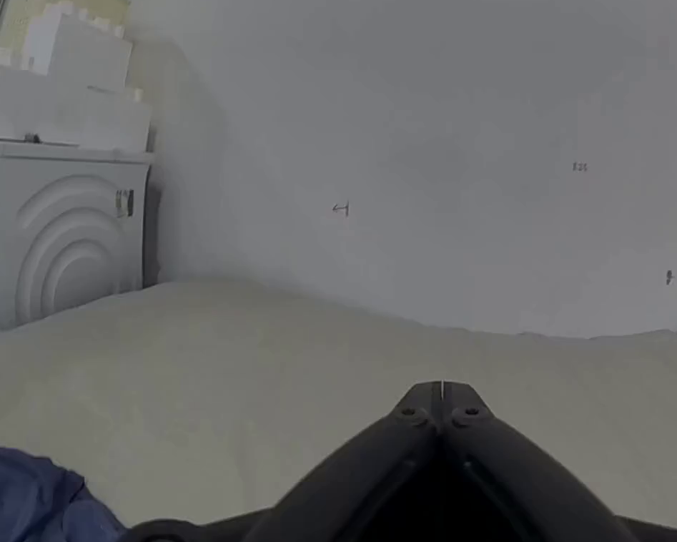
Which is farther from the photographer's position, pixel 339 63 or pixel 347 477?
pixel 339 63

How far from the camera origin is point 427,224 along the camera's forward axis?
3.480ft

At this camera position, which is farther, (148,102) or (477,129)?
(148,102)

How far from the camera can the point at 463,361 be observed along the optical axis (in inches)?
30.89

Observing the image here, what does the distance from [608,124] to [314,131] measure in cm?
83.3

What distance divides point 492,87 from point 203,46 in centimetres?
92.2

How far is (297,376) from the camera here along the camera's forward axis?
0.671 metres

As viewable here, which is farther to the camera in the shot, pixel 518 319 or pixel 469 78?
pixel 518 319

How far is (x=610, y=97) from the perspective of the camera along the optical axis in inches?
33.81

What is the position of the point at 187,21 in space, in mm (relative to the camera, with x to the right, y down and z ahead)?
(-558, -797, 1156)

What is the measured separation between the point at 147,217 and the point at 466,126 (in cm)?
106.6

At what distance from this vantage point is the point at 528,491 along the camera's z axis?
0.062m

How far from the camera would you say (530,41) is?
888mm

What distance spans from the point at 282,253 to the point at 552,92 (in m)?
0.891

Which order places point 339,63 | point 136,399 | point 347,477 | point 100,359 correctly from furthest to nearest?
point 339,63 → point 100,359 → point 136,399 → point 347,477

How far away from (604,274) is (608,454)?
0.682 m

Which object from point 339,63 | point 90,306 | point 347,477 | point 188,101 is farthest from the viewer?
point 188,101

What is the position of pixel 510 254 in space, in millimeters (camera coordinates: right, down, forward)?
(455, -38, 1016)

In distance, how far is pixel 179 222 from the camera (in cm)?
127.3

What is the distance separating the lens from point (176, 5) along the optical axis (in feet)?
3.803

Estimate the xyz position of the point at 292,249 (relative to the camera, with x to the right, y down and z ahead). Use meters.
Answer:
(-0.135, -0.058, 1.176)

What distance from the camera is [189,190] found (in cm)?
124.5

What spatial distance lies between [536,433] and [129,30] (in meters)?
1.693
